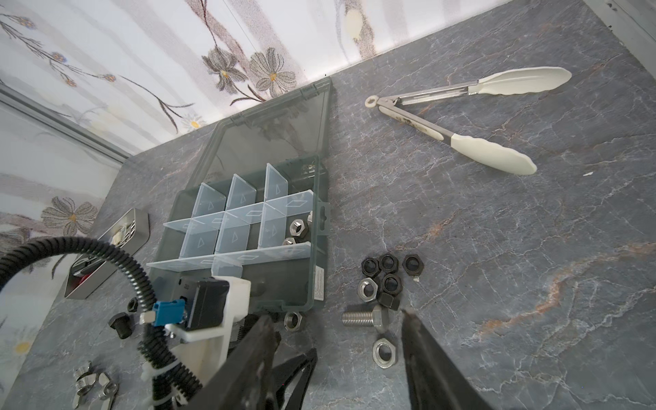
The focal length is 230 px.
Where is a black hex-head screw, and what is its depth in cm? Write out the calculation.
Pixel: (119, 322)
Opposite edges: (114, 315), (130, 334)
Size in the image = √((130 − 114)² + (334 − 315)²) = 25 px
True size ≈ 4.4 cm
Distance = focal length × true size ÷ size in the image = 230 × 4.4 ÷ 25 = 40.5 cm
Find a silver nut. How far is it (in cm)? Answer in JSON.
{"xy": [367, 282], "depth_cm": 27.1}
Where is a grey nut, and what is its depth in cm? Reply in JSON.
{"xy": [297, 228], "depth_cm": 34.6}
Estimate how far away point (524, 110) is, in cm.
29.1
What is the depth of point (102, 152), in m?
0.70
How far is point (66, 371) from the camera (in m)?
0.43
